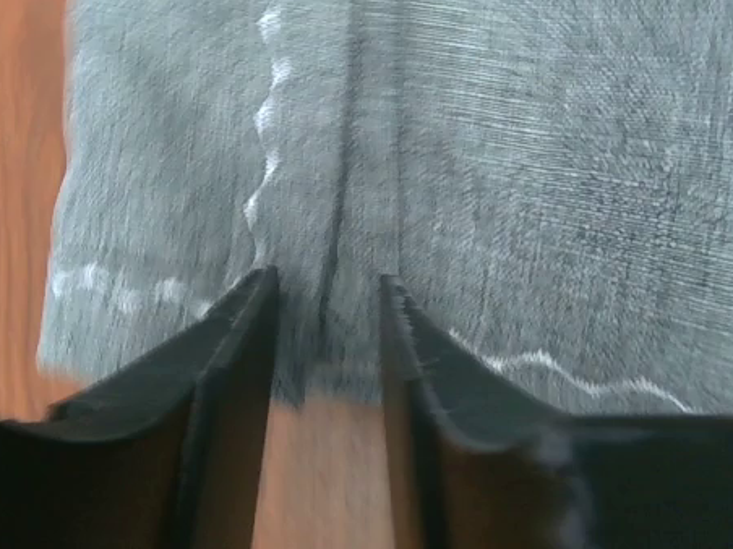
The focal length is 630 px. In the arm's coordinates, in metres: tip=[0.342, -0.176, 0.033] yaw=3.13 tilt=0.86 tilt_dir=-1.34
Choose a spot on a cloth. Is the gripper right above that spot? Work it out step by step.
Cloth: at (472, 42)
Where the gripper would land: (341, 281)
Gap right in the image ≈ 0.032 m
Gap up in the image ≈ 0.058 m
Image right, in the arm's axes = (cos(yaw), sin(yaw)) = (cos(3.13), sin(3.13)) = (-1.000, 0.012)
Image up, in the arm's axes = (-sin(yaw), cos(yaw)) = (-0.012, -1.000)
Move = gap right × image right + gap up × image up = 0.032 × (-1.000, 0.012) + 0.058 × (-0.012, -1.000) = (-0.033, -0.058) m
New position = tip + move = (0.342, -0.176) + (-0.033, -0.058) = (0.309, -0.234) m
Distance to move = √((-0.033)² + (-0.058)²) = 0.067 m
Lined up (within 0.02 m)? 0.067 ≥ 0.02, so no
